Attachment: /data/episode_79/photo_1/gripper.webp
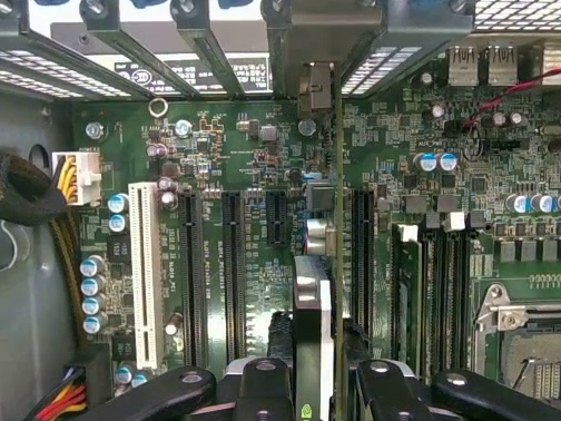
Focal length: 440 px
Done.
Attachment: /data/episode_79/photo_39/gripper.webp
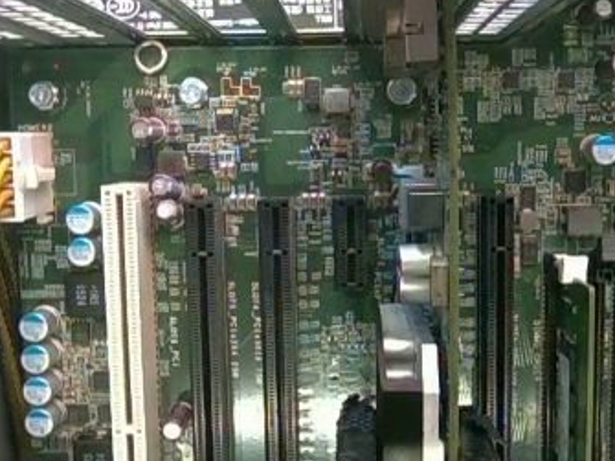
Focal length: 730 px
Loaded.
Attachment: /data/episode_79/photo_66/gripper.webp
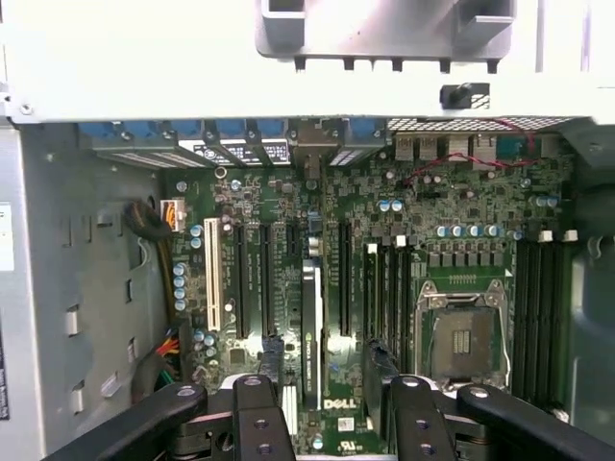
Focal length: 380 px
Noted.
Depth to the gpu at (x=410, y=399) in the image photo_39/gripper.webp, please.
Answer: Roughly 13.1 centimetres
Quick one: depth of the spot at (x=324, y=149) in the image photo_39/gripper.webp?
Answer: Roughly 20.4 centimetres
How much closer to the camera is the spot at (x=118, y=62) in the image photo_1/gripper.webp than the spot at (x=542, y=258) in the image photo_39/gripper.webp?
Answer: 6.6 centimetres
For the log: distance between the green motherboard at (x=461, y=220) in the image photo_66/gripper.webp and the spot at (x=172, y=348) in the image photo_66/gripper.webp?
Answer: Roughly 24.0 centimetres
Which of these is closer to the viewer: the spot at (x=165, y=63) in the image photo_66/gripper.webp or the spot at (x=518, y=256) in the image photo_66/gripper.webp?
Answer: The spot at (x=165, y=63) in the image photo_66/gripper.webp
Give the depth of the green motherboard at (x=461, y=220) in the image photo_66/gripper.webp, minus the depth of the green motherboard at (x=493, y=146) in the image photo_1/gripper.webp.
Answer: 10.1 centimetres
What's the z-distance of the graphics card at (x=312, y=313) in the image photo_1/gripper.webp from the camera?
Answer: Roughly 13.2 centimetres
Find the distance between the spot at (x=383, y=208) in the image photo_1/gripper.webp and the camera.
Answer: Roughly 21.0 centimetres
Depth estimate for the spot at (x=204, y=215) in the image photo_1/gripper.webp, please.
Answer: Roughly 21.1 centimetres
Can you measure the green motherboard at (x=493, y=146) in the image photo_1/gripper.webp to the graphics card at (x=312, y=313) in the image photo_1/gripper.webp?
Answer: Roughly 12.7 centimetres
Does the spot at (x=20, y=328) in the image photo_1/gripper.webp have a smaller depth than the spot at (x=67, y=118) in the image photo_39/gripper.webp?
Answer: Yes
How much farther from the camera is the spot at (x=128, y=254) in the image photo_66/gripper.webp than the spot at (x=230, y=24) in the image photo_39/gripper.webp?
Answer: 5.7 centimetres
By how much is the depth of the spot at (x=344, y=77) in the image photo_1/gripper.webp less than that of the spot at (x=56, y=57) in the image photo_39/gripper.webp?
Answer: 5.4 centimetres
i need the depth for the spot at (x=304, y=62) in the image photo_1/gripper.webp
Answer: Roughly 13.4 centimetres
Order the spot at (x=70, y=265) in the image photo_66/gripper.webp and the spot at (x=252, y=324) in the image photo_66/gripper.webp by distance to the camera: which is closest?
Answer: The spot at (x=70, y=265) in the image photo_66/gripper.webp
